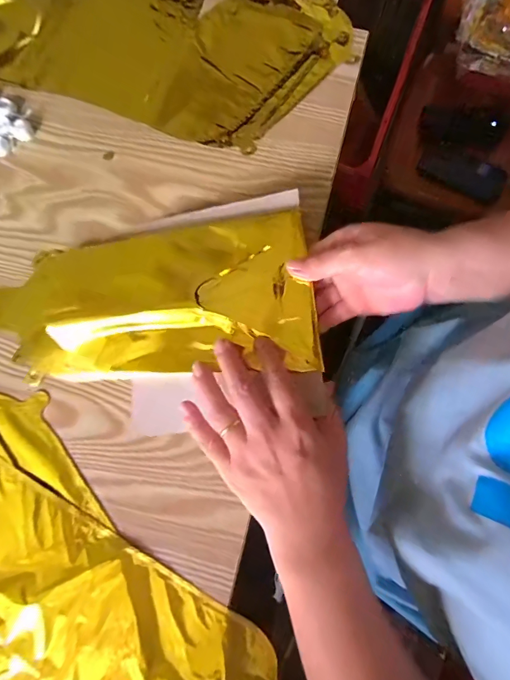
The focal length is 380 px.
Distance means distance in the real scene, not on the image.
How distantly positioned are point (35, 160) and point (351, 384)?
409 mm

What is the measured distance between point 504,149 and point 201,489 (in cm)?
84.4

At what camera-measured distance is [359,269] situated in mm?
265

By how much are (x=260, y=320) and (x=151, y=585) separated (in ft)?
0.71

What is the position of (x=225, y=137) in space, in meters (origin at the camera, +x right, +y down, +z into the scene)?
(-0.027, -0.210, 0.375)

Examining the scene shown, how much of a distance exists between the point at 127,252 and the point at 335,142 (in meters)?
0.23

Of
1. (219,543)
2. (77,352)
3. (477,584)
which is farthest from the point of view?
(77,352)

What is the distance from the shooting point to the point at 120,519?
1.077 ft

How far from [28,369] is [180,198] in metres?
0.21

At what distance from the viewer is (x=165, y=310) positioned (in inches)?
12.81

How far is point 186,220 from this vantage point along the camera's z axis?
1.115ft

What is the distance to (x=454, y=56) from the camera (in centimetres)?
62.5

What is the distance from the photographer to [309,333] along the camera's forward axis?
30.9cm

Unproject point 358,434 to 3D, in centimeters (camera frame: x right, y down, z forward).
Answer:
(11.3, 9.6, 39.1)

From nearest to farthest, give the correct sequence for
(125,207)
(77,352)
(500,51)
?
(77,352) < (125,207) < (500,51)

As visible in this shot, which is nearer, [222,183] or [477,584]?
[477,584]

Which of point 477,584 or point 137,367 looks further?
point 137,367

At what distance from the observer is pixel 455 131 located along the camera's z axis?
69.8 centimetres

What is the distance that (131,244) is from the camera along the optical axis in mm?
344

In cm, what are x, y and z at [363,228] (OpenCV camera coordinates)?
(8.5, -8.6, 27.0)

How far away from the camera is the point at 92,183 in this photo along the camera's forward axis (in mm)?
390

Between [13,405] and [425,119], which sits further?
[425,119]

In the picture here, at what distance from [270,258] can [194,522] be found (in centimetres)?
21.9
